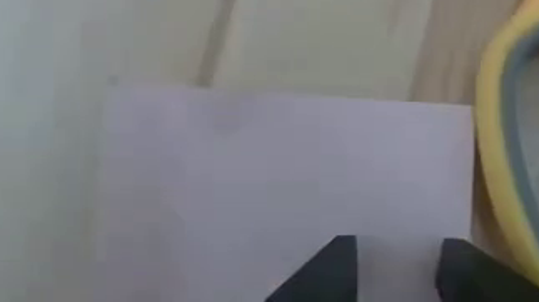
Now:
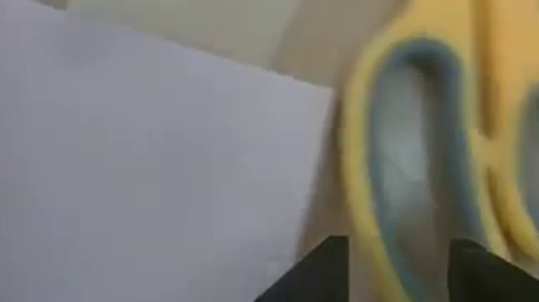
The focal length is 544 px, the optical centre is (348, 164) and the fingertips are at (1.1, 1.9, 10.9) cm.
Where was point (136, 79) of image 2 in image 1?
[283, 135]
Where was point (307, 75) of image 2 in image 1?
[448, 99]
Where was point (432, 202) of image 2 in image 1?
out of view
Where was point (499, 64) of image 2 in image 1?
out of view
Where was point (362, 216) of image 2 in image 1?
[514, 227]
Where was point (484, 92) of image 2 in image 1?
out of view
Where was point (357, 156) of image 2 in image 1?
[498, 162]
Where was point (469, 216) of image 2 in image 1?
out of view
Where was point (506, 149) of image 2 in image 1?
out of view
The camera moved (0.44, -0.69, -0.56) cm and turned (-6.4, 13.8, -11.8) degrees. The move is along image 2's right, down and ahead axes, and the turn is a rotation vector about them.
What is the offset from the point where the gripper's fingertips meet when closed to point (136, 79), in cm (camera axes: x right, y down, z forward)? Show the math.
In image 1: (283, 135)
Lens distortion: small
Without the rotation = (283, 135) rotated by (6.4, -13.8, 11.8) degrees = (157, 42)
Parallax in y = 42 - 79 = -37 px
Pixels from centre = 42 - 164 = -122 px
Depth = (focal length * move down - pixels from centre * move ahead) / parallax = (544 * (-0.69) - (-122) * (-0.56)) / (-37) = (-375.36 - 68.32) / (-37) = -443.68 / (-37) = 12.0 cm
Right of the camera = (x - centre x) * depth / focal length = (136 - 348) * 12.0 / 544 = -4.7 cm
Down from the camera = (y - centre y) * depth / focal length = (79 - 164) * 12.0 / 544 = -1.9 cm
Offset = (right, down, depth) - fingertips = (-4.7, -1.9, 12.0) - (1.1, 1.9, 10.9) = (-5.8, -3.8, 1.1) cm
Between the fingers? no
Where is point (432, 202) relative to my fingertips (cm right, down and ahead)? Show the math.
In image 1: out of view, so can't triangulate
Depth by eye ≈ 13.6 cm
Right of the camera = (x - centre x) * depth / focal length = (432 - 348) * 13.6 / 544 = 2.1 cm
Down from the camera = (y - centre y) * depth / focal length = (202 - 164) * 13.6 / 544 = 0.9 cm
Offset = (right, down, depth) - fingertips = (2.1, 0.9, 13.6) - (1.1, 1.9, 10.9) = (1.0, -1.0, 2.7) cm
Between the fingers? no
